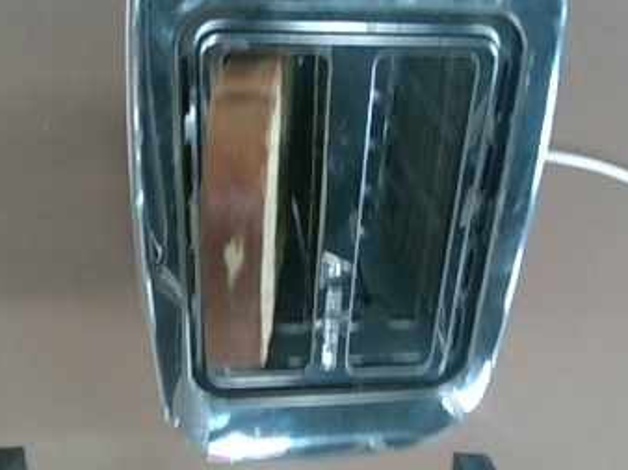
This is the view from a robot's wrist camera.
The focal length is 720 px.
Give the pixel coordinates of the brown-crusted bread slice. (246, 208)
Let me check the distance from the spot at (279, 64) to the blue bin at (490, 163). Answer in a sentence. I can't answer that: there isn't a blue bin in the photo.
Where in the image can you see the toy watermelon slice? I'd need a view that shows the toy watermelon slice, and this one doesn't.
